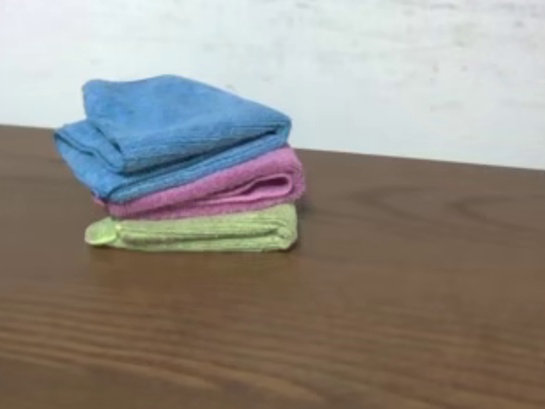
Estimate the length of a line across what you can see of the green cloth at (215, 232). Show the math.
Physical size ≈ 15.4 cm
Opposite edges: (89, 242), (295, 226)
Apparent size = sqrt((295 - 89)^2 + (242 - 226)^2) = 207 px
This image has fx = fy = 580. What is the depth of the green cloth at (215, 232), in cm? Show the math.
Distance from the camera = focal length * physical size / apparent size = 580 * 15.4 / 207 = 43.1 cm
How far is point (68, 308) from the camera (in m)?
0.375
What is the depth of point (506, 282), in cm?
42.0
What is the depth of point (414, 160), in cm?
59.9
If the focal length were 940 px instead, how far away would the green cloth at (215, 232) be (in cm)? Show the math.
Distance from the camera = focal length * physical size / apparent size = 940 * 15.4 / 207 = 69.9 cm
